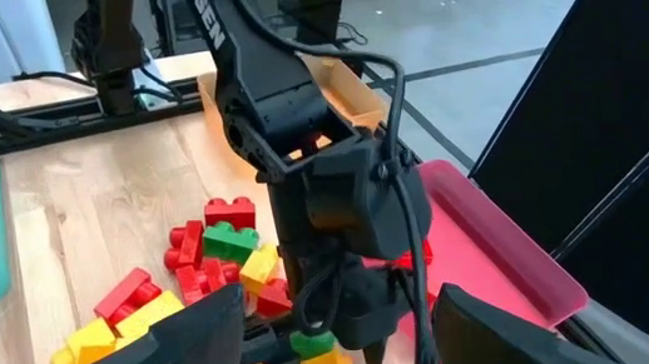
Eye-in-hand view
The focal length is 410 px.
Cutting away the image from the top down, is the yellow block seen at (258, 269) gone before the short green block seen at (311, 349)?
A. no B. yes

B. yes

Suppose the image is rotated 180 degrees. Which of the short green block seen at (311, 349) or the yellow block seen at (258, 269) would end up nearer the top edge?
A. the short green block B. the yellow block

A. the short green block

